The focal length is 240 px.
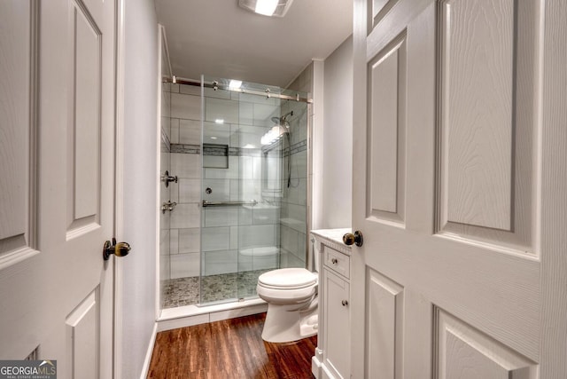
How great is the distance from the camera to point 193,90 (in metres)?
2.87

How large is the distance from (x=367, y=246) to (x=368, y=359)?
410 mm

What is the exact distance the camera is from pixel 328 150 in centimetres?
228

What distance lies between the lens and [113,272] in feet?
2.73

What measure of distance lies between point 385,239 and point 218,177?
75.4 inches

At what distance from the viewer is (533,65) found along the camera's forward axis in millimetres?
419

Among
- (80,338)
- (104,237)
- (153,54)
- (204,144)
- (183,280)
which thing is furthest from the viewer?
(183,280)

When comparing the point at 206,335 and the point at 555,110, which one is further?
the point at 206,335

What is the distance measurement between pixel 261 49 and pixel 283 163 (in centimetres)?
109

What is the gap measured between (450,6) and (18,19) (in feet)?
2.81

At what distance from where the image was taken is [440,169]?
605 millimetres

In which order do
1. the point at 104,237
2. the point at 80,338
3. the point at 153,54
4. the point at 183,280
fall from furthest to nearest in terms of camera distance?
the point at 183,280
the point at 153,54
the point at 104,237
the point at 80,338

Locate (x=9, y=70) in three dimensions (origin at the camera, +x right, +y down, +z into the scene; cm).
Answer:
(-42, -18, 37)

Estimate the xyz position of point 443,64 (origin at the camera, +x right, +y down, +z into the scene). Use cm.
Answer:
(40, -31, 60)

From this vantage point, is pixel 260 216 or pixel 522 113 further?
pixel 260 216

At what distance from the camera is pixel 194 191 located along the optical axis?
2.92 metres

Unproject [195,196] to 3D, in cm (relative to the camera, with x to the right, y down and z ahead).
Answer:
(-107, 9, 292)

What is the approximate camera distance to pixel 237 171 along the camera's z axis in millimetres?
2486

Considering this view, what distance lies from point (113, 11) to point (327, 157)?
181cm

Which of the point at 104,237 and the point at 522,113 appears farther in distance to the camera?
the point at 104,237

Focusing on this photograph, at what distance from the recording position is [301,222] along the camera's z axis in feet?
8.14

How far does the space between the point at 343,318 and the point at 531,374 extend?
35.0 inches

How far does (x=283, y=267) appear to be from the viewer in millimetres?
2588
